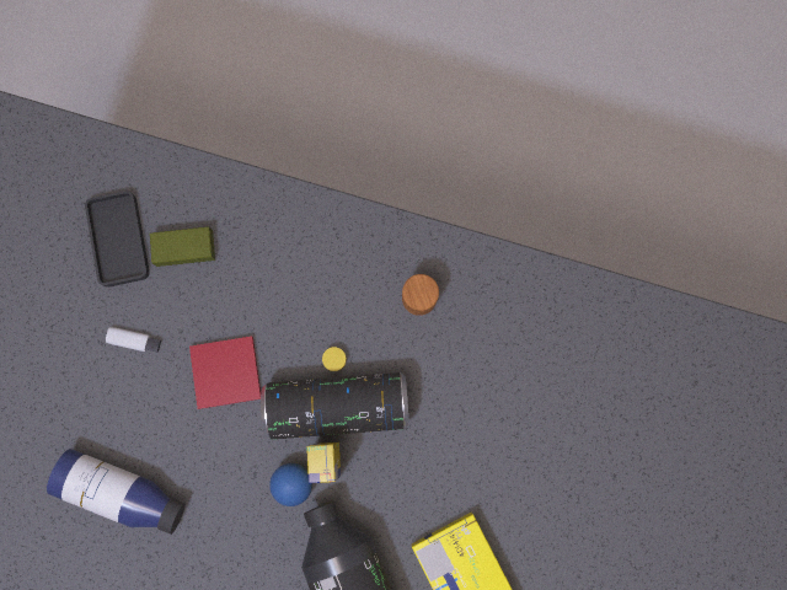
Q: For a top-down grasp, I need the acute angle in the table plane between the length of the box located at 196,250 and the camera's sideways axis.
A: 6°
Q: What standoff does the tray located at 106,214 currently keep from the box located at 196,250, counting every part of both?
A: 0.8 cm
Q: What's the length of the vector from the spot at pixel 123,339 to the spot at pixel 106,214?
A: 12.9 cm
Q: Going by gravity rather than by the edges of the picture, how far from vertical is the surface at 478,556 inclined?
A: 90°
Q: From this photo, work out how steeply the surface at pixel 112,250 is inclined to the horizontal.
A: 0°
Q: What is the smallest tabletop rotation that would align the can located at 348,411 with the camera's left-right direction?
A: 4°
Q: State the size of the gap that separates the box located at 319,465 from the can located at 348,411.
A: 0.7 cm
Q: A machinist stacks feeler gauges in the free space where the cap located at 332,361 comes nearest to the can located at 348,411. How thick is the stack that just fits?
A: 1.0 cm
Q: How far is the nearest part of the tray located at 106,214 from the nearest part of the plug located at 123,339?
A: 4.0 cm
